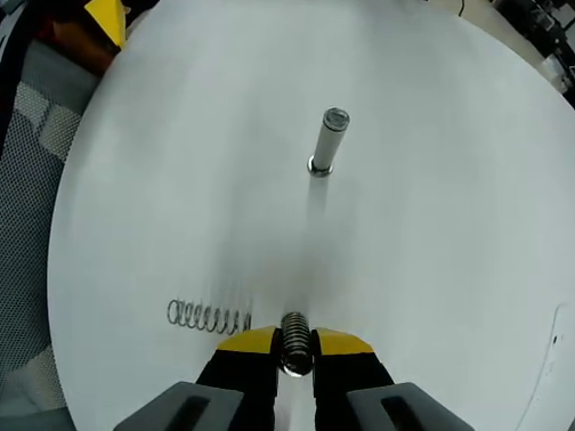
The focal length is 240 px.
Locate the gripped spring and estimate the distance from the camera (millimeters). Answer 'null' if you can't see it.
[293, 350], 91 millimeters

